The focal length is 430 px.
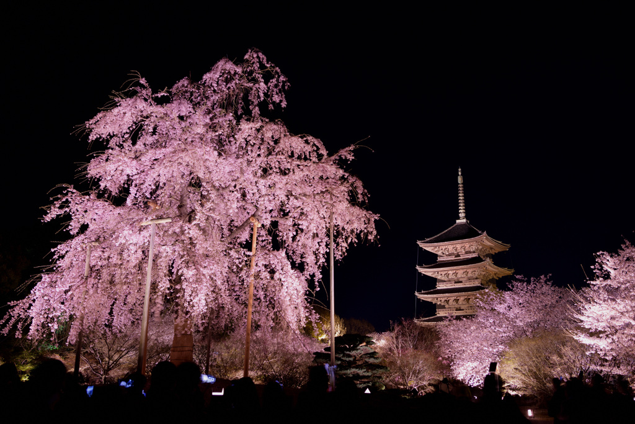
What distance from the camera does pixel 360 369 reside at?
17922 millimetres

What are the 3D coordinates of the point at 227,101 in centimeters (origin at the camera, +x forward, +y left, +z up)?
(1372, 285, 351)

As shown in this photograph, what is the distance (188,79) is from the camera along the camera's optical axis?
13398 mm

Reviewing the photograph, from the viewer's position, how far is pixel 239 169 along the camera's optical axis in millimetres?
12000

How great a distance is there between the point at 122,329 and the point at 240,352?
261 inches

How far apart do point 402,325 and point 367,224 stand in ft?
91.7

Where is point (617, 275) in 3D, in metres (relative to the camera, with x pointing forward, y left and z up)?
(21.14, -14.73, -3.13)

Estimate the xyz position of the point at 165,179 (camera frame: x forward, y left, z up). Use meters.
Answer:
(11.48, 4.04, 0.88)

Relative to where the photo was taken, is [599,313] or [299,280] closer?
[299,280]

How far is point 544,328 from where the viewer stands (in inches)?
988

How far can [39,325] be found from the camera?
1122 cm

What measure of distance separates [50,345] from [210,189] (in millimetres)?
15618

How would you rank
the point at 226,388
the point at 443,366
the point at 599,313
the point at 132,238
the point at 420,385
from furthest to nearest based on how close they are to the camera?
the point at 443,366 → the point at 420,385 → the point at 599,313 → the point at 132,238 → the point at 226,388

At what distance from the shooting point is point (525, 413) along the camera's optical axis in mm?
15570

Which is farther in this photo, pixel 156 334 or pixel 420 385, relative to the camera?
pixel 420 385

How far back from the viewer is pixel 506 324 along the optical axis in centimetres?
2722

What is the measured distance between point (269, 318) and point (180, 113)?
6.64 m

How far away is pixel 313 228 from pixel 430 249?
33.4 meters

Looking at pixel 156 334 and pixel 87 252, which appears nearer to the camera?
pixel 87 252

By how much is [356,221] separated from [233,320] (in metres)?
5.55

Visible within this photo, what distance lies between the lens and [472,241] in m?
41.5

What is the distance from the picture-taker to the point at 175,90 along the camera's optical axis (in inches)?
522

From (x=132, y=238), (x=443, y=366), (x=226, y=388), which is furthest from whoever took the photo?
(x=443, y=366)
